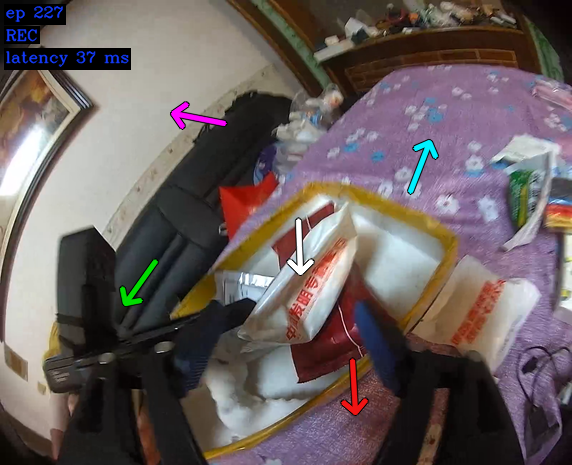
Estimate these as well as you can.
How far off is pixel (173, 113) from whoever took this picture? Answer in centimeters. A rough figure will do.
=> 101 cm.
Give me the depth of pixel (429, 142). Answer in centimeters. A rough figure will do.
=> 22 cm.
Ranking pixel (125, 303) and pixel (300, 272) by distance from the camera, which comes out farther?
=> Pixel (125, 303).
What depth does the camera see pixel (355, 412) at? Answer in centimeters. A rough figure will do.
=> 11 cm.
